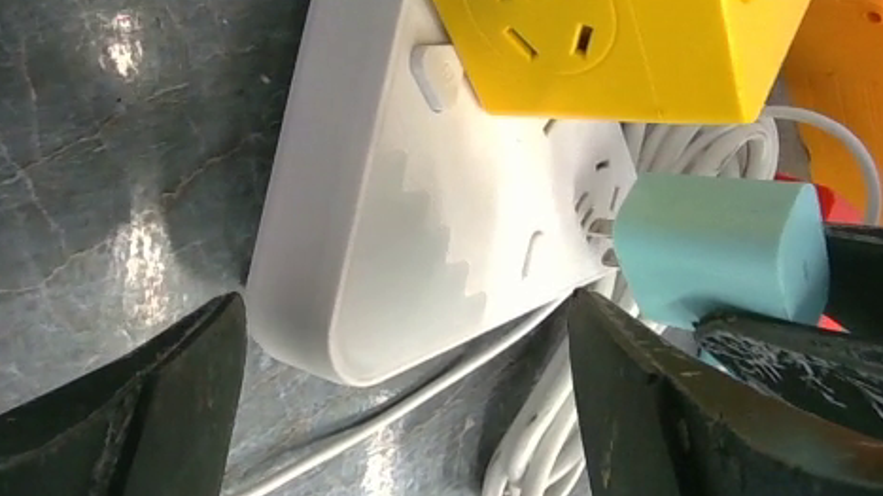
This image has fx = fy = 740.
If I crop a thin strip at a time from the right side, which of the white power strip or the teal plug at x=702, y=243 stays in the picture longer?
the white power strip
Suppose the picture is rotated 180 degrees. Which side of the gripper would the teal plug then be on, left or right?
left
Would shifting the orange block at x=863, y=53 a little to the left in the picture bring it closer to the white power strip there?
yes
If they were matching objects, which would take up fewer pixels in this wrist-camera shot, the teal plug or the orange block at x=863, y=53?
the orange block
Would the orange block at x=863, y=53 appear on the right or left if this photo were shown mirrored?
left
